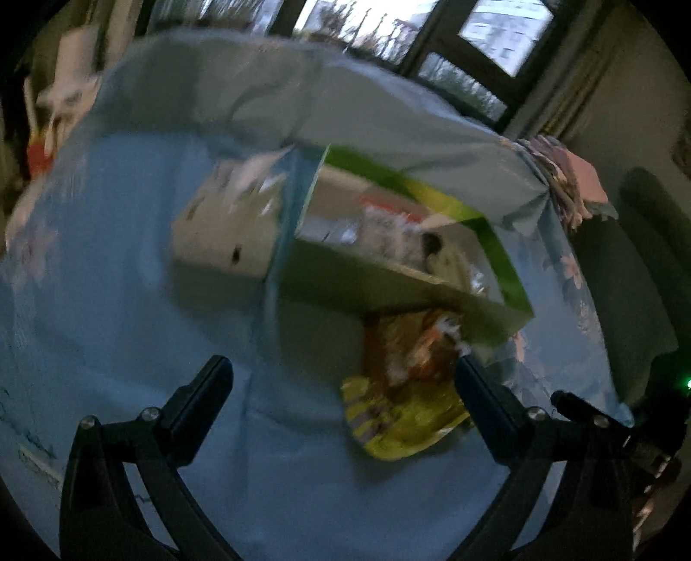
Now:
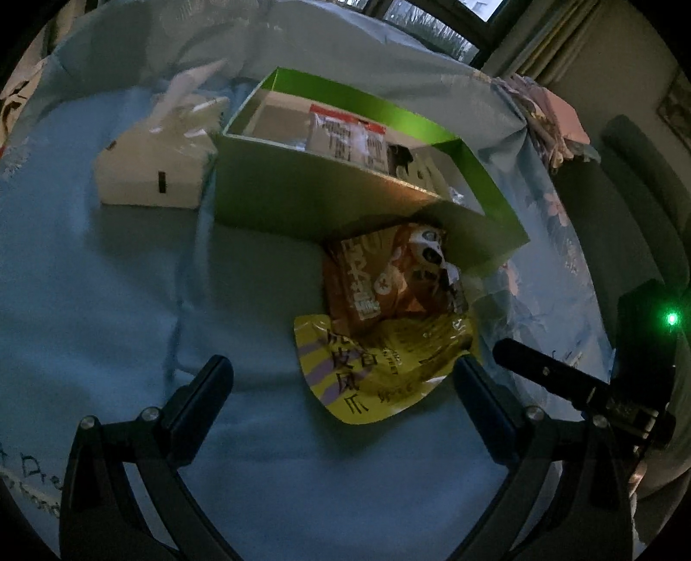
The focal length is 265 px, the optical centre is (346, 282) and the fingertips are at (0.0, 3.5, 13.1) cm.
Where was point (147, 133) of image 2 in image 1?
[223, 211]
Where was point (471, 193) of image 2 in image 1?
[491, 269]
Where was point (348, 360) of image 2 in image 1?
[380, 412]
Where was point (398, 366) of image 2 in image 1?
[417, 419]
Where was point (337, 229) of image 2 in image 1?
[378, 308]
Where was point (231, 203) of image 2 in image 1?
[294, 282]
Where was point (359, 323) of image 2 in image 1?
[391, 386]
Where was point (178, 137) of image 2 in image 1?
[249, 216]
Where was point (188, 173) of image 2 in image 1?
[259, 251]
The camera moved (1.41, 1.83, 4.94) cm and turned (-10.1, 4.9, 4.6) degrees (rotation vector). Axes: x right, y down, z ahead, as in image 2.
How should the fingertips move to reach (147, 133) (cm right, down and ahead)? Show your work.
Match in image 1: (223, 211)
Lens distortion: too large to triangulate
Depth ~ 11.6 cm
Right of the camera ~ -13.1 cm
Down from the camera ~ -9.8 cm
From the fingertips = (right, down, depth) - fingertips = (-13.1, -9.8, 11.6) - (0.0, 3.5, 13.1) = (-13.1, -13.3, -1.5) cm
Between the fingers? no
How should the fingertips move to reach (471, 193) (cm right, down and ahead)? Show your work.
Match in image 1: (491, 269)
Lens distortion: too large to triangulate
Depth ~ 28.5 cm
Right of the camera ~ 15.3 cm
Down from the camera ~ -11.0 cm
From the fingertips = (right, down, depth) - fingertips = (15.3, -11.0, 28.5) - (0.0, 3.5, 13.1) = (15.3, -14.5, 15.4) cm
Between the fingers? no
